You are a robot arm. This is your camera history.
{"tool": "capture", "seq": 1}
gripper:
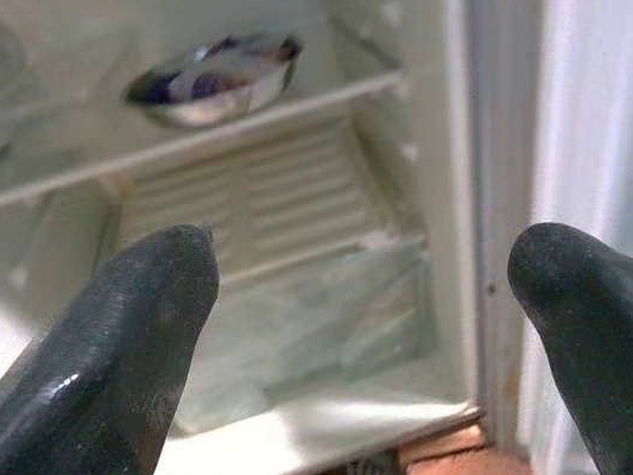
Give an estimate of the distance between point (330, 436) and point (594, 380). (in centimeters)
roughly 60.0 centimeters
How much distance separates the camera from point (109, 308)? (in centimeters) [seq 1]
roughly 6.7 centimeters
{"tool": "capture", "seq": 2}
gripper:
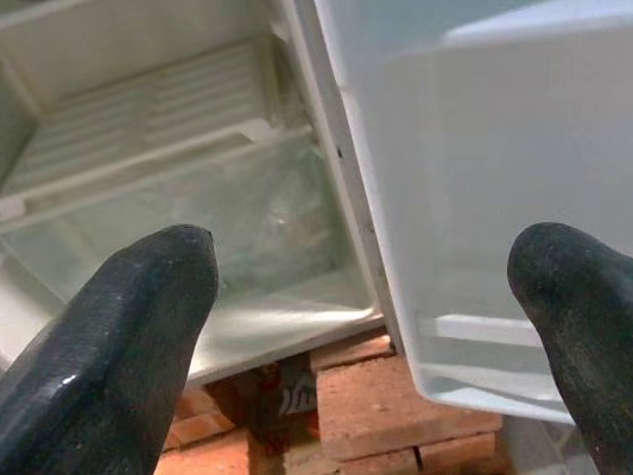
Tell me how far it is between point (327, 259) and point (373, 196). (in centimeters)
roughly 36.0 centimeters
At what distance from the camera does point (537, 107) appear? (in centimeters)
roughly 25.1 centimeters
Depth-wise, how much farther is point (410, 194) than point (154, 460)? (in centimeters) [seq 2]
roughly 23.4 centimeters
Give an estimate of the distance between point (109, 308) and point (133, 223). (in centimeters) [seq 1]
roughly 60.0 centimeters
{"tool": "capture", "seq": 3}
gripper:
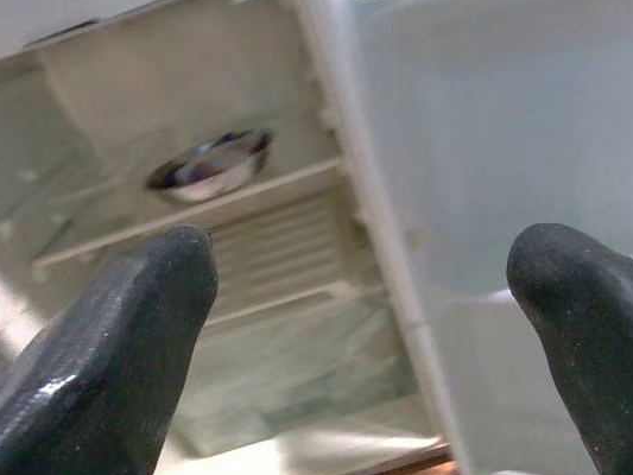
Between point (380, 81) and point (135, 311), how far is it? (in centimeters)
roughly 24.0 centimeters
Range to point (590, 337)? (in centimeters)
roughly 7.5 centimeters
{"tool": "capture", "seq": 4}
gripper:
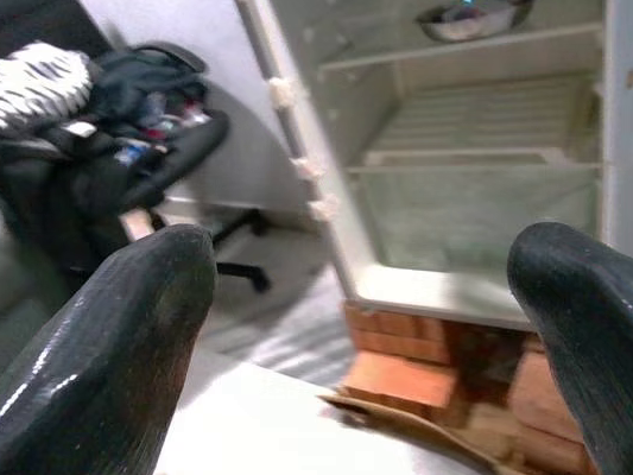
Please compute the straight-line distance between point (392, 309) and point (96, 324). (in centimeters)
roughly 86.0 centimeters
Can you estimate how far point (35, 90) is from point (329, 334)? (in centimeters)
roughly 86.5 centimeters
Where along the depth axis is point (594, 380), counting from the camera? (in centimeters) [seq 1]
roughly 7.7 centimeters
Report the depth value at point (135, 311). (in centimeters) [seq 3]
roughly 6.9 centimeters
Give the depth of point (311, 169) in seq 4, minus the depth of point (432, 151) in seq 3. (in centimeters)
45.0 centimeters
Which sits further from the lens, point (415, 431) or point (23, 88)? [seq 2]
point (23, 88)
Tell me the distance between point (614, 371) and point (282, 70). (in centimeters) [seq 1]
roughly 38.8 centimeters
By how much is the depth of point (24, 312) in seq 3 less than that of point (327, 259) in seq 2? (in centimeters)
10.4 centimeters
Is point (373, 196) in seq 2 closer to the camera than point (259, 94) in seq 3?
yes
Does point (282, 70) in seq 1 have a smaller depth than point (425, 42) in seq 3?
no
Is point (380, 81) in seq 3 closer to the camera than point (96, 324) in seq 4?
no
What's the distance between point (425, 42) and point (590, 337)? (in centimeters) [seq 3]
roughly 23.6 centimeters
